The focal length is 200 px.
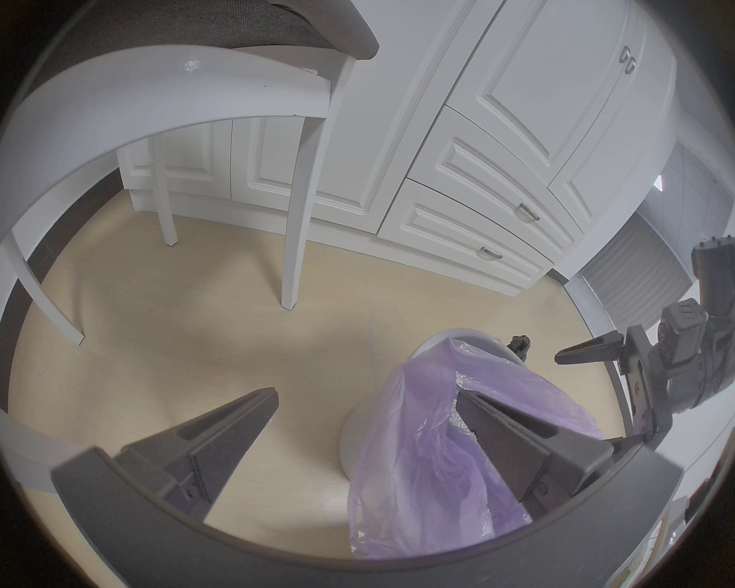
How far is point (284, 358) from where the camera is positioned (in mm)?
341

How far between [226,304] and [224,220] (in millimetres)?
284

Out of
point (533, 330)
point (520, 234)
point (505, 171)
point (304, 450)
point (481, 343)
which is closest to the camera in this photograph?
point (481, 343)

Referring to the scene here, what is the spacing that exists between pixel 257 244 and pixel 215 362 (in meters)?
0.322

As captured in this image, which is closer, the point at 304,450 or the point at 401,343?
the point at 304,450

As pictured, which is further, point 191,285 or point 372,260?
point 372,260

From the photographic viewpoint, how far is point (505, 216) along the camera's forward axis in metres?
0.495

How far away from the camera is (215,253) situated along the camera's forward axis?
0.413 metres

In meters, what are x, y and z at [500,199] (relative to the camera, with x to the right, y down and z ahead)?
(0.367, -0.264, 0.454)

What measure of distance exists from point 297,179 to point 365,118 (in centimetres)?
24.9

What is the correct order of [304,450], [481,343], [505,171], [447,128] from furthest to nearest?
[505,171] → [447,128] → [304,450] → [481,343]

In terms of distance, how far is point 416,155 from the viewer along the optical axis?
0.379 m

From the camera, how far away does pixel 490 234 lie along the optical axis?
553 millimetres

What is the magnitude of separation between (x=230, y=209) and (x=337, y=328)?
1.419 ft

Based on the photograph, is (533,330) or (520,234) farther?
(533,330)

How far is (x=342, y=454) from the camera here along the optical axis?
0.262 m

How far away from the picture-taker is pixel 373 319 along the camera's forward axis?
1.561ft

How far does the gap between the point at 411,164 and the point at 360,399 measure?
1.670 feet

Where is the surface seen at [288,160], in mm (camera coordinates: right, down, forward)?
(-173, -296, 367)

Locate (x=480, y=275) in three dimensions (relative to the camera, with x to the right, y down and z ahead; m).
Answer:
(0.442, -0.078, 0.712)

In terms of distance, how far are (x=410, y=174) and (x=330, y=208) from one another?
21.2 centimetres

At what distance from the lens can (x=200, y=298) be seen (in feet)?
1.107

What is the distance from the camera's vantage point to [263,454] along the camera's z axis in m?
0.229
